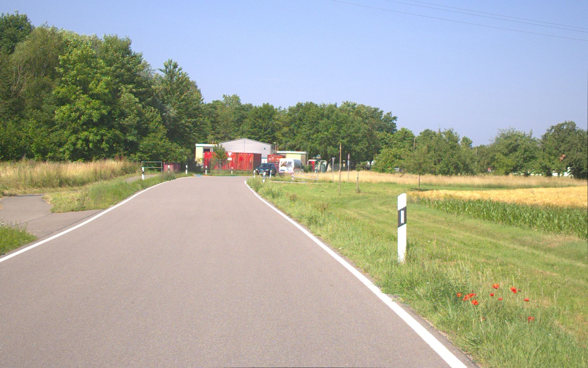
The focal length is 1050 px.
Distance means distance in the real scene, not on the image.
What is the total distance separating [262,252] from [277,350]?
9960mm

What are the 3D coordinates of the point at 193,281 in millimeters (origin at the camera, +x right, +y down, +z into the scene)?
(-1309, 1330, 13969)

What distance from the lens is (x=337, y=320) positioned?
1045 cm

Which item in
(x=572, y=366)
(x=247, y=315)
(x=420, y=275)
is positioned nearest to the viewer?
(x=572, y=366)

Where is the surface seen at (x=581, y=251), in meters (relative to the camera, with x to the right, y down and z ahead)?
(8.07, 1.96, 29.22)

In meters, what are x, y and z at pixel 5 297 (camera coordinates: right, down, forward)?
(-3.29, 1.33, 12.04)

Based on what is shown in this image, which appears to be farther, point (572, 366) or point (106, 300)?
point (106, 300)

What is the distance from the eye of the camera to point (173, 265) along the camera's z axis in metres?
15.9

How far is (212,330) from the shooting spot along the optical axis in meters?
9.83

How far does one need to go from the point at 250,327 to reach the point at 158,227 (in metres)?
15.2

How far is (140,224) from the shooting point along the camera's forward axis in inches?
1030

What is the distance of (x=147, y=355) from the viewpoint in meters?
8.54

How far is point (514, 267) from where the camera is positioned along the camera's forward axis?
2395 cm

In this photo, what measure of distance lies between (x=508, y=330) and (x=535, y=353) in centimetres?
84

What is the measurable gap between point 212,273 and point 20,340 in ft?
19.3

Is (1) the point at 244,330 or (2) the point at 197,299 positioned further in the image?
(2) the point at 197,299

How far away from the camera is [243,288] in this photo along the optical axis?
43.1 ft

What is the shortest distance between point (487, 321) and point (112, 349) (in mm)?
3279

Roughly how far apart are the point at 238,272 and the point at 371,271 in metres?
1.95

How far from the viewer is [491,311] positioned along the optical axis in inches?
367

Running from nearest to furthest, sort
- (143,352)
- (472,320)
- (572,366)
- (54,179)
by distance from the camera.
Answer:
(572,366) → (143,352) → (472,320) → (54,179)

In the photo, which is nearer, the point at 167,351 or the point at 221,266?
the point at 167,351

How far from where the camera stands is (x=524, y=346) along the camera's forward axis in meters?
8.24
